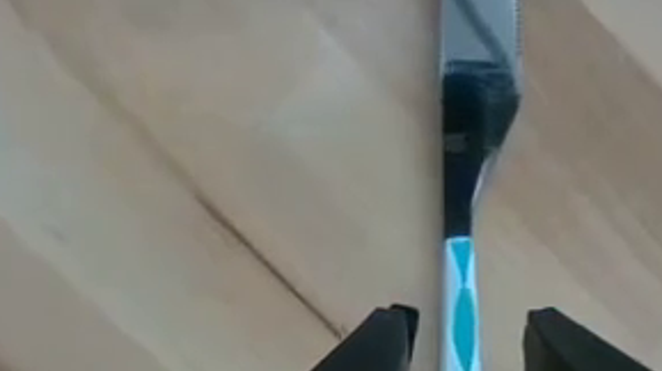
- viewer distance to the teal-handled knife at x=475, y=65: 16.1 cm
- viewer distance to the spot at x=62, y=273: 19.1 cm
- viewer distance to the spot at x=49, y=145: 18.4 cm
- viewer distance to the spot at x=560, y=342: 8.7 cm
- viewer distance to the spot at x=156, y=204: 18.3 cm
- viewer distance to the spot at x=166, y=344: 19.0 cm
